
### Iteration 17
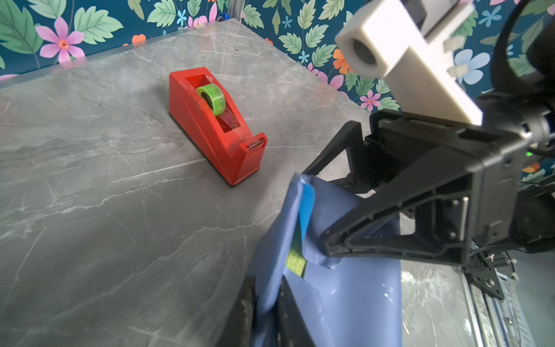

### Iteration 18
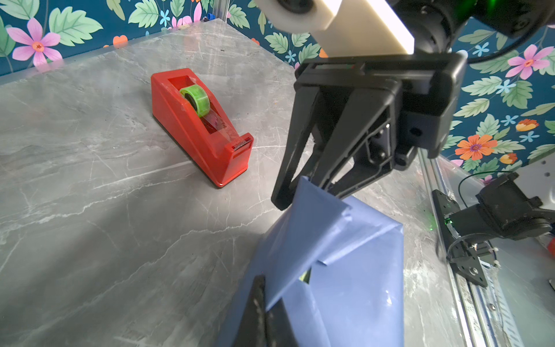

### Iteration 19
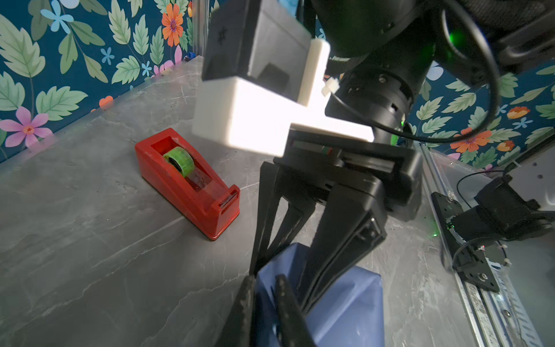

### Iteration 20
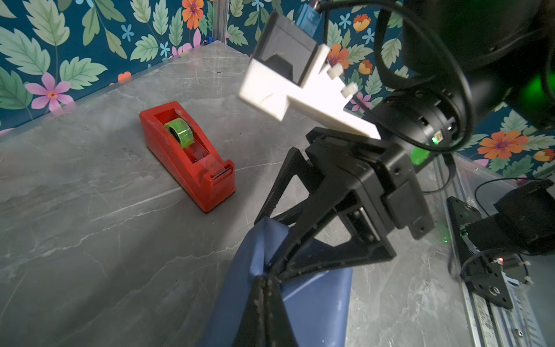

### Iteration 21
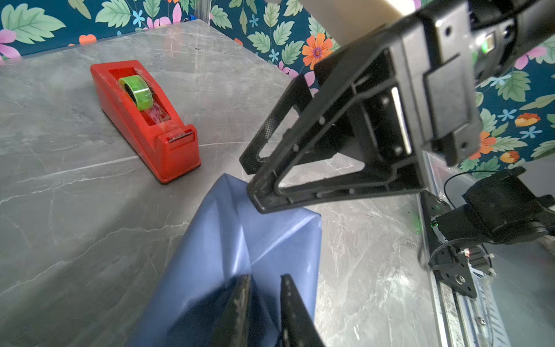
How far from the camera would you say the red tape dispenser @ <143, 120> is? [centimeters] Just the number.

23.2

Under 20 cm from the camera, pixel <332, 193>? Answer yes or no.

yes

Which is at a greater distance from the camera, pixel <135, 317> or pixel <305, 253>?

pixel <135, 317>

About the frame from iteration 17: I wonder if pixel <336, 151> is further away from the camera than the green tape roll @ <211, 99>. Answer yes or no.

no

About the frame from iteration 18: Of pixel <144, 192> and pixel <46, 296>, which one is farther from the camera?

pixel <144, 192>

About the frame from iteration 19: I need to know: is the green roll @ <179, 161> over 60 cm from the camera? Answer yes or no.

no

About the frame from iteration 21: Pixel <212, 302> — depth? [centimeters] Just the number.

9.0

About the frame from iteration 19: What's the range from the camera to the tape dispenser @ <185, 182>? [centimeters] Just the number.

25.3

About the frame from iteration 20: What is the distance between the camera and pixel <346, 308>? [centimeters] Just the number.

13.0

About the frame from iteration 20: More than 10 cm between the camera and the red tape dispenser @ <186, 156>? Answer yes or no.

yes

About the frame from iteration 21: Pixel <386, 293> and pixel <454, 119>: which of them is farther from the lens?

pixel <386, 293>

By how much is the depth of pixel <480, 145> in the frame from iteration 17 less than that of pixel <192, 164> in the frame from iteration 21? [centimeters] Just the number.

16.8

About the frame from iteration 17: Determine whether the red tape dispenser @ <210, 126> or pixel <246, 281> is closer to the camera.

pixel <246, 281>

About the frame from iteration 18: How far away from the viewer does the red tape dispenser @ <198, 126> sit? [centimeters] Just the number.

24.2

